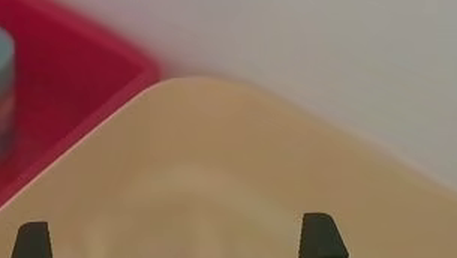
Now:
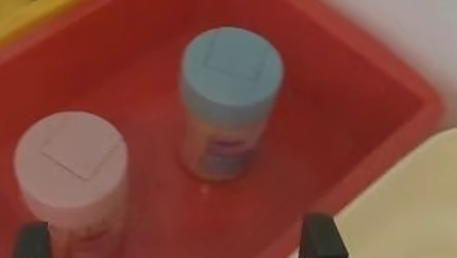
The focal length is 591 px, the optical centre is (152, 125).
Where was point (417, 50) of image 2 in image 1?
[139, 34]
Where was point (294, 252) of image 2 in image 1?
[27, 187]
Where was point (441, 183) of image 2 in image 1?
[171, 137]
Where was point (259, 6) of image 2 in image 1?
[5, 15]
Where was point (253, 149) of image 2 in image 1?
[6, 132]
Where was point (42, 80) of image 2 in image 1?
out of view
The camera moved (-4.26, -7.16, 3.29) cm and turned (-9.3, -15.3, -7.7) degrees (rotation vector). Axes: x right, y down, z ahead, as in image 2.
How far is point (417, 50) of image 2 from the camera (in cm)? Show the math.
Match in image 1: (139, 34)
Lens distortion: small
Corrected for the turn = (139, 34) rotated by (9.3, 15.3, 7.7) degrees = (323, -63)
Disparity in y = -63 − 50 = -113 px
Pixels from centre = -63 − 125 = -188 px
Depth = (focal length × move down − pixels from centre × move ahead) ÷ disparity = (591 × (-7.16) − (-188) × 3.29) ÷ (-113) = (-4231.56 − (-618.52)) ÷ (-113) = -3613.04 ÷ (-113) = 32.0 cm
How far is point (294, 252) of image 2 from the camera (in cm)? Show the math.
Match in image 1: (27, 187)
Lens distortion: small
Corrected for the turn = (27, 187) rotated by (9.3, 15.3, 7.7) degrees = (186, 84)
Disparity in y = 84 − 252 = -168 px
Pixels from centre = 84 − 125 = -41 px
Depth = (focal length × move down − pixels from centre × move ahead) ÷ disparity = (591 × (-7.16) − (-41) × 3.29) ÷ (-168) = (-4231.56 − (-134.89)) ÷ (-168) = -4096.67 ÷ (-168) = 24.4 cm
